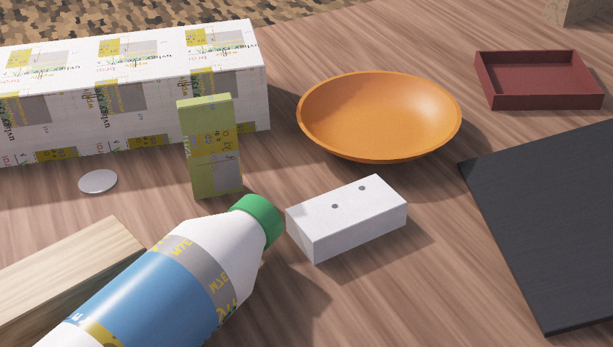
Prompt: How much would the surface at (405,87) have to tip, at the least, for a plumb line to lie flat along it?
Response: About 43 deg.

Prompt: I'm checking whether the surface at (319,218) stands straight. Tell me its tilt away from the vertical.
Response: About 90 deg.

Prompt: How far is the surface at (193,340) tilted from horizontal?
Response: About 89 deg.

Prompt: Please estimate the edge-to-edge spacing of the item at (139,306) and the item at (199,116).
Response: About 0.044 m.

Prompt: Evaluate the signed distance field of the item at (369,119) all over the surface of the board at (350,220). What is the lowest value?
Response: About 0.010 m.

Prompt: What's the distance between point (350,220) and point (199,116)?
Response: About 0.106 m.

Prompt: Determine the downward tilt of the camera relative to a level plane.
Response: About 38 deg.

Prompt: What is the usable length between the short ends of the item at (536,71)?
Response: About 0.077 m.

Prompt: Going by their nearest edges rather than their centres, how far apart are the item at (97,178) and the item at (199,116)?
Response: About 0.053 m.

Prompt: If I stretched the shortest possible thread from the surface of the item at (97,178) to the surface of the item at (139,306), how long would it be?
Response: About 0.099 m.

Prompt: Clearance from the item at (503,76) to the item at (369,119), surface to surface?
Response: About 0.037 m.

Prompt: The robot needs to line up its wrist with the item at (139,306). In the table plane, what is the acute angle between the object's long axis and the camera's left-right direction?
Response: About 56 deg.

